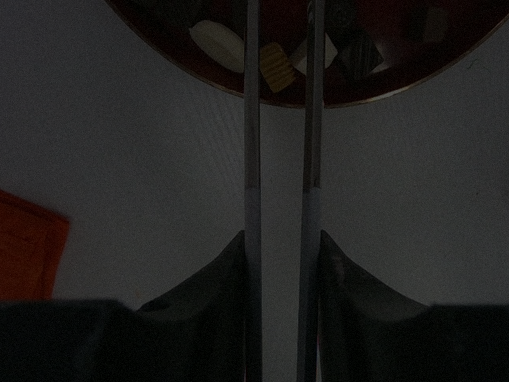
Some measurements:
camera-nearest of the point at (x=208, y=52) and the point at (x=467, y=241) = point at (x=208, y=52)
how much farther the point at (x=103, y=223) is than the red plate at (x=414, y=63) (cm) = 7.7
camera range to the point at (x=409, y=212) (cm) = 27.6
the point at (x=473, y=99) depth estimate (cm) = 23.6
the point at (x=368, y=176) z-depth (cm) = 26.5
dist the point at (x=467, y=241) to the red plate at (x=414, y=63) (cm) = 16.6
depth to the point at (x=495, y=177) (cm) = 25.9
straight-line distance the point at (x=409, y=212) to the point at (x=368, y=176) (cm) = 5.0
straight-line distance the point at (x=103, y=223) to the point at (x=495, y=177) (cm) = 32.3
